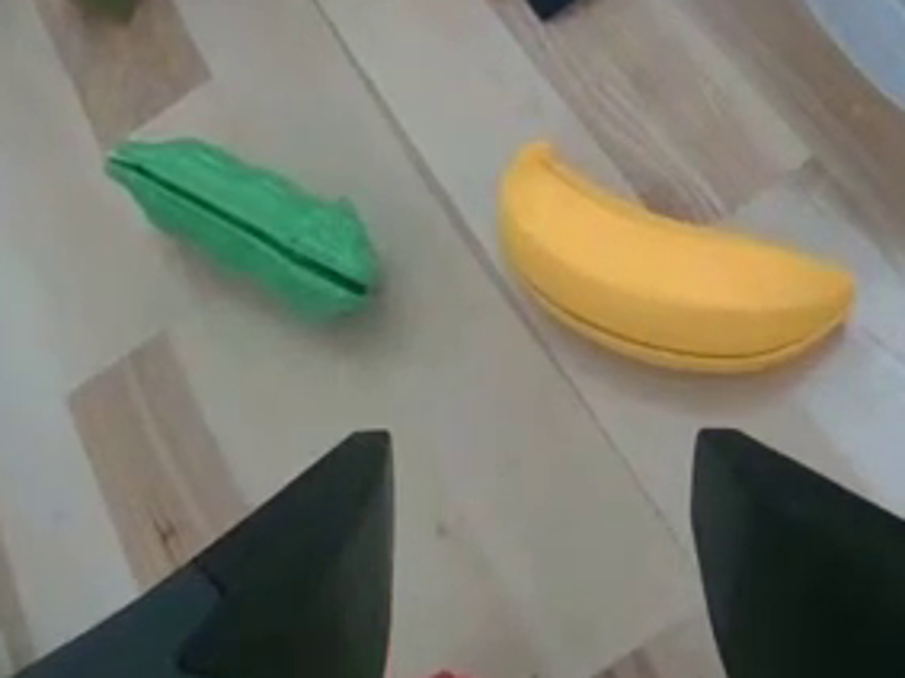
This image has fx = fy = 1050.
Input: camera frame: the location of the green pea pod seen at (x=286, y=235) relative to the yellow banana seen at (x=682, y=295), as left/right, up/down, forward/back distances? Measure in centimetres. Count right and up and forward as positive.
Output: [-10.0, 1.7, 4.3]
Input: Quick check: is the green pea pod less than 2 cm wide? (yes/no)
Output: No.
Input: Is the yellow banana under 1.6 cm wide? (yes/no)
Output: No.
